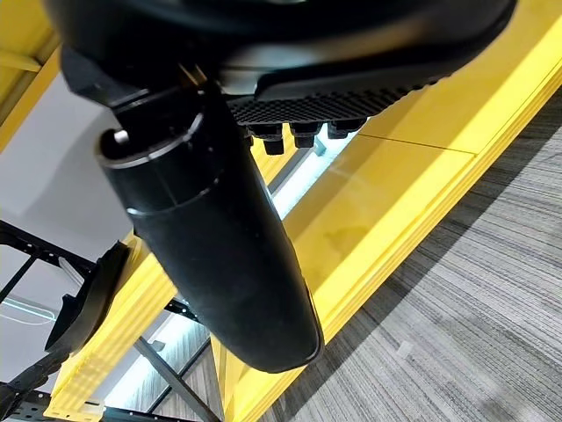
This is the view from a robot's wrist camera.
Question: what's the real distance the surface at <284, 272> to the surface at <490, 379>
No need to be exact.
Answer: approx. 68 cm

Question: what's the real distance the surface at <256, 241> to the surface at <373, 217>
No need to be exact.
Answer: approx. 63 cm

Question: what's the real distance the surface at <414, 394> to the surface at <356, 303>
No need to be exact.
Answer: approx. 25 cm

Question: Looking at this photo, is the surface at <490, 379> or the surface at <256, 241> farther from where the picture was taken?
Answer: the surface at <490, 379>

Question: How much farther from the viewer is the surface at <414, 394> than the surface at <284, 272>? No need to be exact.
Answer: approx. 51 cm

